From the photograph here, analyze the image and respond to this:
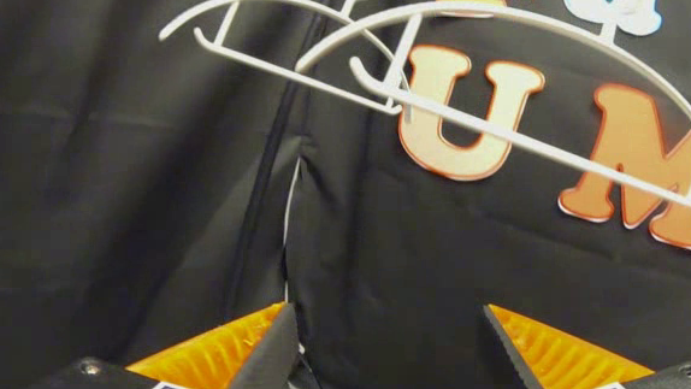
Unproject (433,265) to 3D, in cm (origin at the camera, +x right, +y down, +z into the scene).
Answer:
(20.8, 20.0, 90.4)

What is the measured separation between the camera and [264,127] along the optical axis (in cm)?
95.8

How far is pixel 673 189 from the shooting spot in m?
0.56

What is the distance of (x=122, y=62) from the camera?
595 millimetres

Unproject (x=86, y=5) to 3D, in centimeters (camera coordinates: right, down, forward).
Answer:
(-47.2, -33.5, 48.1)

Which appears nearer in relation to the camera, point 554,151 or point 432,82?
point 554,151

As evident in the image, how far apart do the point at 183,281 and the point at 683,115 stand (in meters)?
1.21

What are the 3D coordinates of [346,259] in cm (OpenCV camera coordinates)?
(-0.1, 20.7, 106.1)

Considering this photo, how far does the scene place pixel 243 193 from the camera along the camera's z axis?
97.8 cm

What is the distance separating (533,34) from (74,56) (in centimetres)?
93.5

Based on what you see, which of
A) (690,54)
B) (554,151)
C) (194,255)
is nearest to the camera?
(554,151)

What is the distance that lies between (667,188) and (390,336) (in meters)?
0.80

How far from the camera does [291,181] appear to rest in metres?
1.04

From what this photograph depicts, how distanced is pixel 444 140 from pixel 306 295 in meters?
0.67

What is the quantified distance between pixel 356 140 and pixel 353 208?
0.21m

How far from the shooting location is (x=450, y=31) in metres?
0.82

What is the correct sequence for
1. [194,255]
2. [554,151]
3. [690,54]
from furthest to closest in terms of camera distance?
1. [194,255]
2. [690,54]
3. [554,151]

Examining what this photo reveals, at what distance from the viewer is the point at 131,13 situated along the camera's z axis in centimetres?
56.3

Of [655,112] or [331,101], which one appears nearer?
[655,112]

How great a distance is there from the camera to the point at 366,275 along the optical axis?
101.9 centimetres

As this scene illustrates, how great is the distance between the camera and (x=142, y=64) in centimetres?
63.1

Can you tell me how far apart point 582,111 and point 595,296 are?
46.1cm
